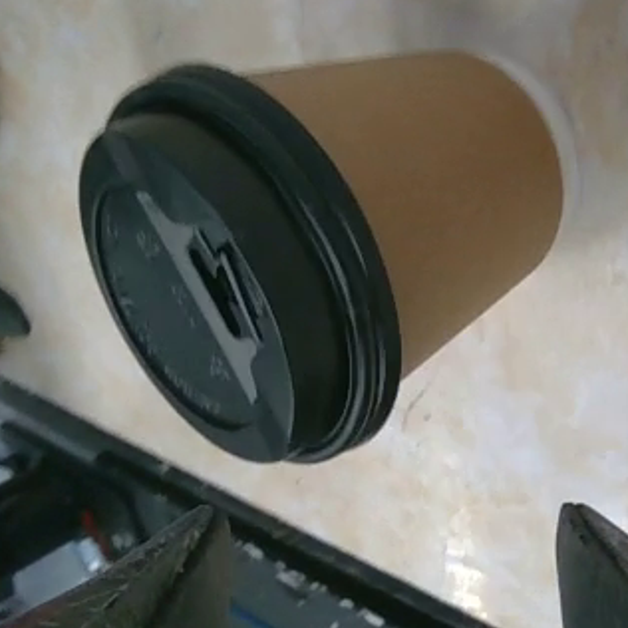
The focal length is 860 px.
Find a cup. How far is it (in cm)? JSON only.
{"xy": [324, 203], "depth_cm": 15.7}
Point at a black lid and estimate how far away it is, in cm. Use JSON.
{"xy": [225, 227], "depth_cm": 15.4}
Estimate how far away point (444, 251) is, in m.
0.183
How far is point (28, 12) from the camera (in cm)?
38.5
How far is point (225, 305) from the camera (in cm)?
17.4
